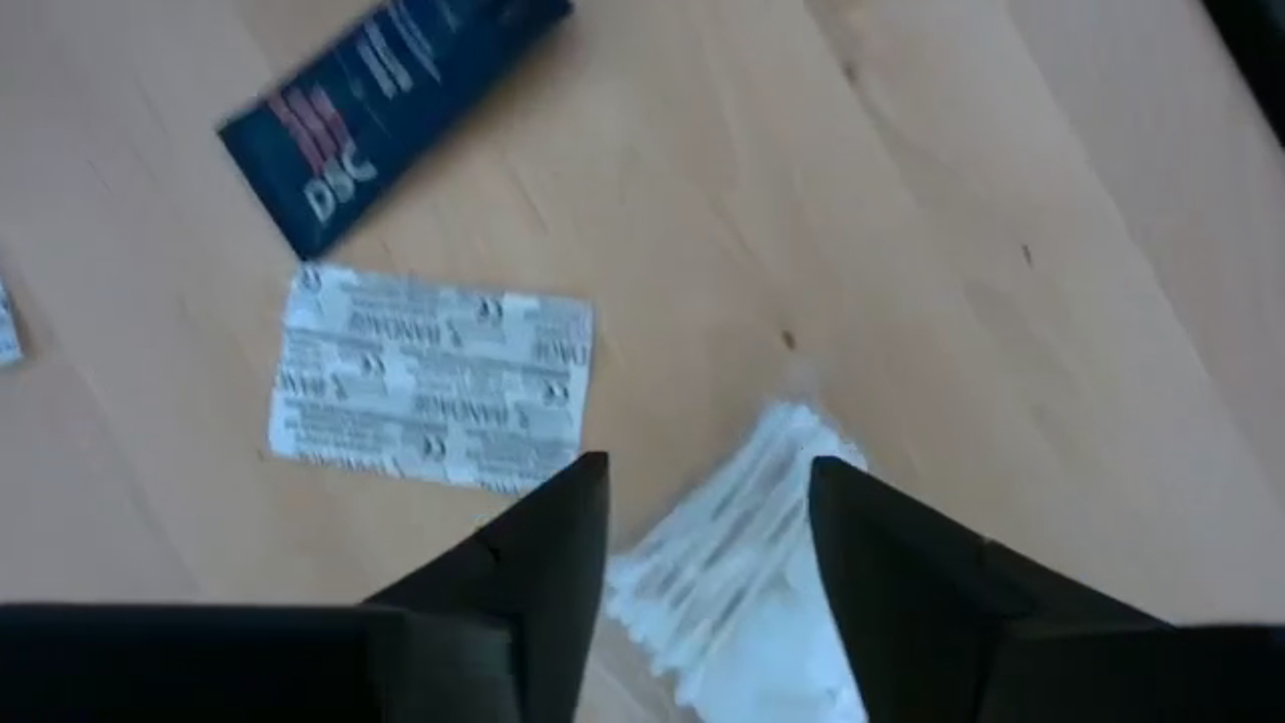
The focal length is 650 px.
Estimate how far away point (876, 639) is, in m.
0.08
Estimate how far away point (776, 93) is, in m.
0.18
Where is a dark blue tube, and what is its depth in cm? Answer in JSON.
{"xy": [392, 85], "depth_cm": 16.5}
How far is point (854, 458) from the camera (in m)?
0.17
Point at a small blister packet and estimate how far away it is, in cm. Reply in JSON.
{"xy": [434, 382], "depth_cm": 18.5}
